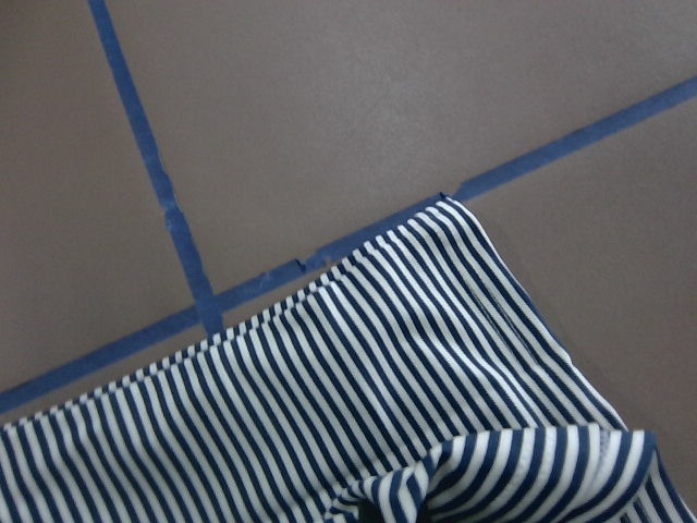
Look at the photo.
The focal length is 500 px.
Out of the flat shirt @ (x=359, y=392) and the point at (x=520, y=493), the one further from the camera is the flat shirt @ (x=359, y=392).
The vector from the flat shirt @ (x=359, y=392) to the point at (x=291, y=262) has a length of 0.072 meters.
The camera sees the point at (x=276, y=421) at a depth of 0.216 meters.
